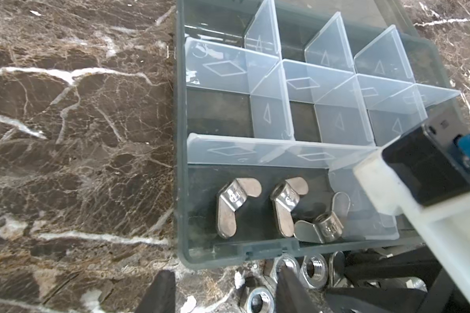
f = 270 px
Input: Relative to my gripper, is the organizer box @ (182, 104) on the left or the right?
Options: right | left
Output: left
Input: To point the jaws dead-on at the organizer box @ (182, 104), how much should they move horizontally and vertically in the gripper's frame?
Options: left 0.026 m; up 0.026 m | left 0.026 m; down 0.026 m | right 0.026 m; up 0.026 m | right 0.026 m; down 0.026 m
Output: left 0.026 m; up 0.026 m
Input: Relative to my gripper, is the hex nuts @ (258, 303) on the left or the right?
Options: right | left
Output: right
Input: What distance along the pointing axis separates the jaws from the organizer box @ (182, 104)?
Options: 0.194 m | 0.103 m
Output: 0.103 m
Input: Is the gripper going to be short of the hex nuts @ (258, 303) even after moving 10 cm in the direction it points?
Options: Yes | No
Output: No
